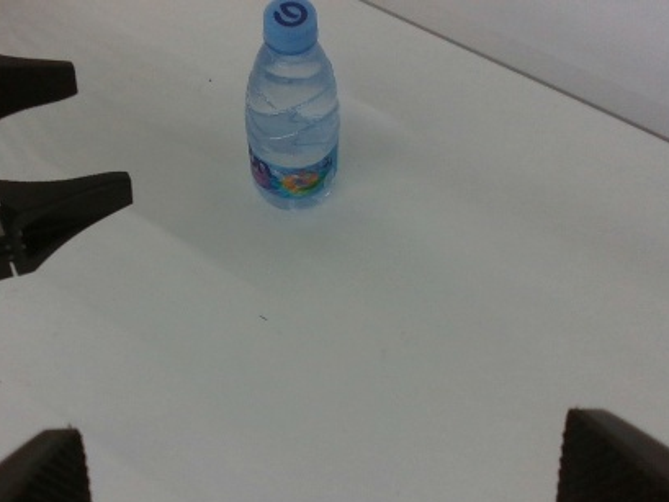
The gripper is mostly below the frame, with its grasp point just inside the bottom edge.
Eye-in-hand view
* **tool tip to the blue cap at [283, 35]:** 37.4cm
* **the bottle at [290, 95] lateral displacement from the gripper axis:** Left by 1.0cm
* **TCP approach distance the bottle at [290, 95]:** 39.0cm
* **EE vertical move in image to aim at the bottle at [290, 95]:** Up
